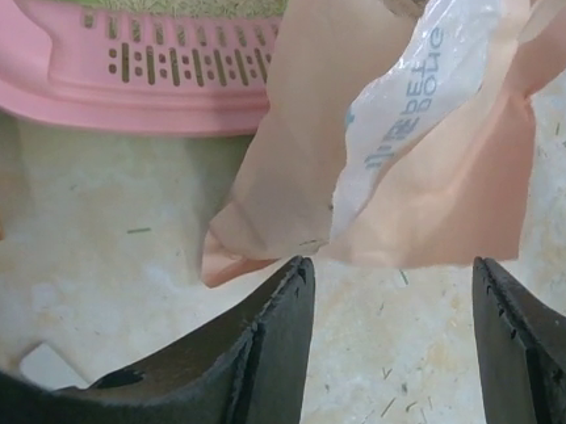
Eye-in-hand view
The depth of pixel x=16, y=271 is fifteen inches.
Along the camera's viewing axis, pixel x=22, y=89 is twelve inches out.
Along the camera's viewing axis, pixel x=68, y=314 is fifteen inches out.
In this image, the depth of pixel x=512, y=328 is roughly four inches.
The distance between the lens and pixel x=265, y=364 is four inches.
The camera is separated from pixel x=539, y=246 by twenty inches.
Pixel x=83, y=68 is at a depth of twelve inches.
